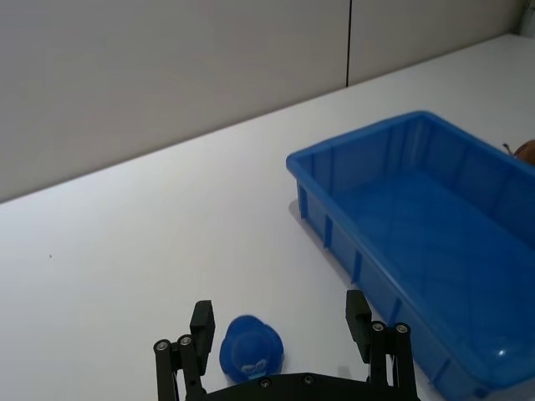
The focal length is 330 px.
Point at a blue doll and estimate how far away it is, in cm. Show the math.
Position in the image: (249, 352)
Endpoints: (219, 354), (281, 339)
Span in pixels = √((281 − 219)² + (354 − 339)²) = 64 px
True span ≈ 4.5 cm
Distance from the camera = focal length × true span / span in pixels = 330 × 4.5 / 64 = 23.2 cm
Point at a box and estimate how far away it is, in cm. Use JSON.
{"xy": [368, 136], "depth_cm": 34.7}
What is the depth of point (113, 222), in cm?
38.4
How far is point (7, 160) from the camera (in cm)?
41.5
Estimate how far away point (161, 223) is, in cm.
37.6
